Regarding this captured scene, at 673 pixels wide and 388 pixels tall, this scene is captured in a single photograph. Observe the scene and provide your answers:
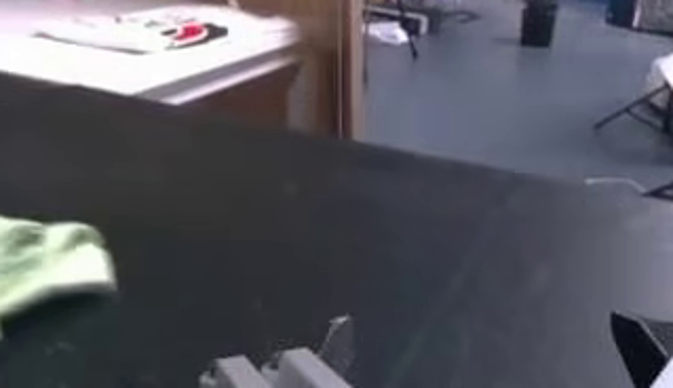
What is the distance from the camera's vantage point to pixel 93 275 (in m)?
0.43

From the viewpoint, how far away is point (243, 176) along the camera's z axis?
60.2 centimetres

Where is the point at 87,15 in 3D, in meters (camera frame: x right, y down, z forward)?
(-0.403, -0.296, 1.214)

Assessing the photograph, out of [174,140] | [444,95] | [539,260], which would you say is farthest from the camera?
[444,95]

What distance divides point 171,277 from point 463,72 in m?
3.96

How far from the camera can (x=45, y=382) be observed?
371 mm

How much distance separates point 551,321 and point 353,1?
803mm

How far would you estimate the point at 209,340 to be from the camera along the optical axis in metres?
0.40

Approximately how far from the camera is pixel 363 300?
43.3 cm

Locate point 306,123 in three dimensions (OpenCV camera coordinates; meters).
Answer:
(-0.051, -0.138, 1.369)

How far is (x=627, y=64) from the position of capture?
462.6cm

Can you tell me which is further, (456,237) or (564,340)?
(456,237)

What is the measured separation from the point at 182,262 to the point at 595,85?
158.63 inches

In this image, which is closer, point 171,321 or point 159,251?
point 171,321

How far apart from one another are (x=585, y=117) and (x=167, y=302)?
3372 mm

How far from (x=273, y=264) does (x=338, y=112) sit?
801mm

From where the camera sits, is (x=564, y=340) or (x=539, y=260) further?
(x=539, y=260)

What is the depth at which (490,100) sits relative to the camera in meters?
3.72

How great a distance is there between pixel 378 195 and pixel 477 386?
24.0 cm

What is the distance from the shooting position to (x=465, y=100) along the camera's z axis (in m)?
3.70

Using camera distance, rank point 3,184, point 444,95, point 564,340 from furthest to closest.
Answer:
point 444,95 > point 3,184 > point 564,340

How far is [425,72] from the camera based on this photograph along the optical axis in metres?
4.18

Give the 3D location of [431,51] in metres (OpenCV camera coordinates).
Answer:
(0.663, -0.983, 4.723)
